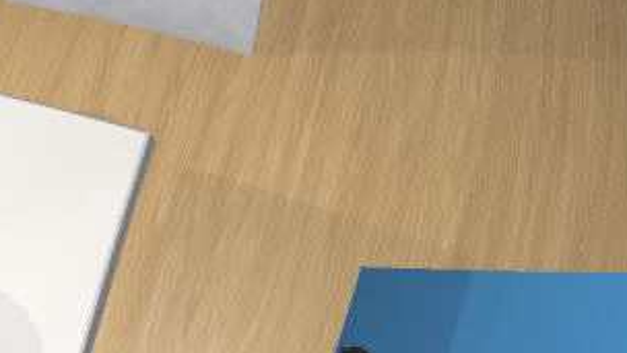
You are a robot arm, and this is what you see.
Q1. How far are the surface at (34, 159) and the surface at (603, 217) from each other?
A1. roughly 47.7 inches

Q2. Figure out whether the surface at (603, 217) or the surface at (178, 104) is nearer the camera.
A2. the surface at (178, 104)

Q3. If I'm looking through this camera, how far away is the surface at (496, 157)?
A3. roughly 41.5 inches

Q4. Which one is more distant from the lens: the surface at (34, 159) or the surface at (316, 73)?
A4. the surface at (316, 73)

